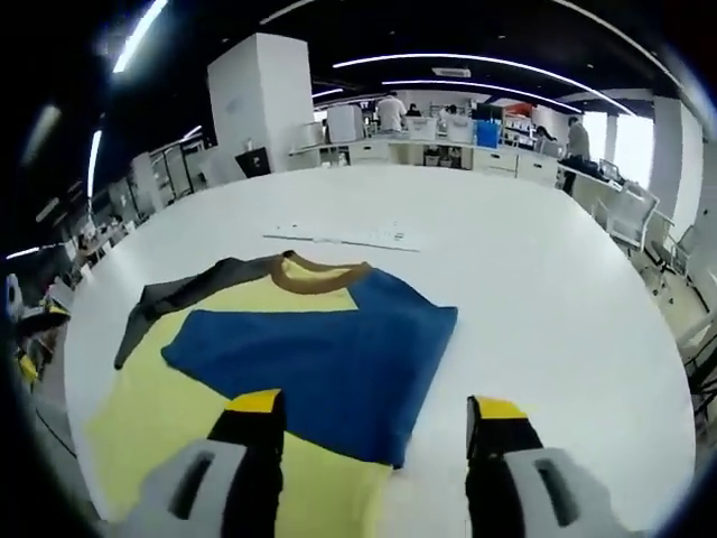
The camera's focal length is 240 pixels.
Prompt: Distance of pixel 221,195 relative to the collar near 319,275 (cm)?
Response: 94.6 cm.

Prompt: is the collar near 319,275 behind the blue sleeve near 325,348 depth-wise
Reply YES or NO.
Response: YES.

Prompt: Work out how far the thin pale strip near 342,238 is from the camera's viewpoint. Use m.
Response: 0.361 m.

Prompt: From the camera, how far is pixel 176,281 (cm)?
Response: 30.2 cm.

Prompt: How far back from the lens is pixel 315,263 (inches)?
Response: 12.0 in.

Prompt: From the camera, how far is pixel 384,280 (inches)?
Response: 10.2 in.

